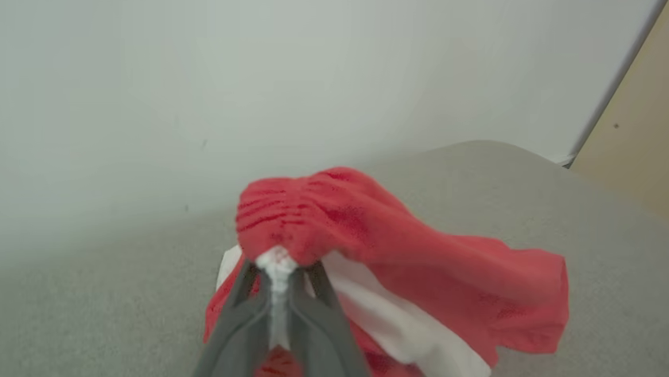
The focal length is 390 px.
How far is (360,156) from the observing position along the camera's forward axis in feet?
2.24

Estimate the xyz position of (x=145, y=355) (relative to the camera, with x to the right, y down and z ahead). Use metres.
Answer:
(-0.120, 0.106, 0.224)

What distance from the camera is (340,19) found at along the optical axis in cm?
53.4

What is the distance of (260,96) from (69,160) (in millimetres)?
240

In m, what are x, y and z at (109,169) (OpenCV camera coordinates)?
(-0.258, -0.024, 0.425)

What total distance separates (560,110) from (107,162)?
3.284 feet

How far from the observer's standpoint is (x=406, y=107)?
69.5 centimetres

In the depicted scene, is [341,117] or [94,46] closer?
[94,46]

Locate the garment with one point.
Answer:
(425, 287)

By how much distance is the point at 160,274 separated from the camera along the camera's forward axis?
29.5cm

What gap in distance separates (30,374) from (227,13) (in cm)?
39.1

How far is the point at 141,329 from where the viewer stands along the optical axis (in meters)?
0.24

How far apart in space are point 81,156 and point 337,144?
36.8 cm

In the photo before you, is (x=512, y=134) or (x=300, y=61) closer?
(x=300, y=61)

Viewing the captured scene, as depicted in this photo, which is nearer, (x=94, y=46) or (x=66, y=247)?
(x=94, y=46)

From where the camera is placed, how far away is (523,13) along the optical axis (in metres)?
0.76

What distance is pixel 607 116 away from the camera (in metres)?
1.14

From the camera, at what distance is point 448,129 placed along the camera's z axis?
796 mm
